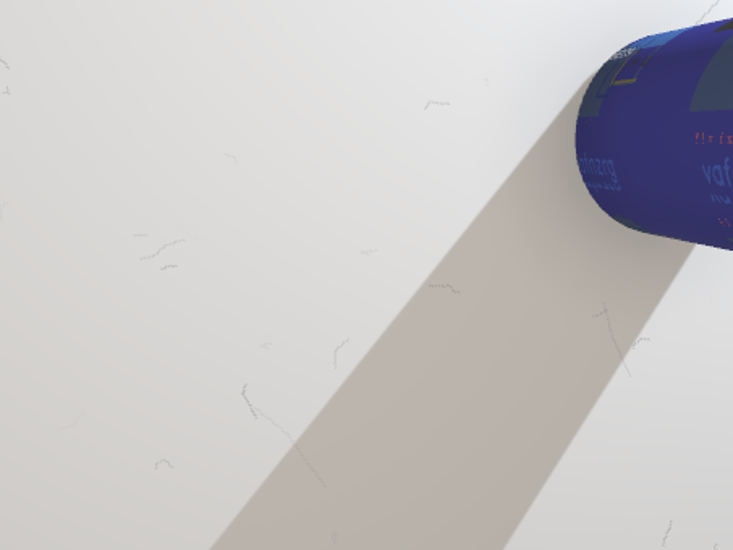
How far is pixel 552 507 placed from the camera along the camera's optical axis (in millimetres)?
351

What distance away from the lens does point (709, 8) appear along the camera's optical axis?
0.333 m

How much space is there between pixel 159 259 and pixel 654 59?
0.579 feet

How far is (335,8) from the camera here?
304 mm

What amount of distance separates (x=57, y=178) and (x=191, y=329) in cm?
6.8

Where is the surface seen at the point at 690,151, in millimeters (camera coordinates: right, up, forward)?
(92, 35, 253)

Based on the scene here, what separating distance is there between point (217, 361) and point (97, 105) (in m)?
0.096

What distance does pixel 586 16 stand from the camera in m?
0.323

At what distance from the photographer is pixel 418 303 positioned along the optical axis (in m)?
0.326

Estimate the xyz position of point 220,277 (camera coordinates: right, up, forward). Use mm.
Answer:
(-51, -1, 310)

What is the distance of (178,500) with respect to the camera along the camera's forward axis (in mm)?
319

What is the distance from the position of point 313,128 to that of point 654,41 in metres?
0.120

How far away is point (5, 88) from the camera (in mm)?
286

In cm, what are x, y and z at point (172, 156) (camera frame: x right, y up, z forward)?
(-6.6, 4.0, 30.0)

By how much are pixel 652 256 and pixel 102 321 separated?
206 mm

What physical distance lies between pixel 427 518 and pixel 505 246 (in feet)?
0.354

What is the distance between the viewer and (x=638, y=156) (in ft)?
0.924

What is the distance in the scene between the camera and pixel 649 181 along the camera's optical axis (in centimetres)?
28.0
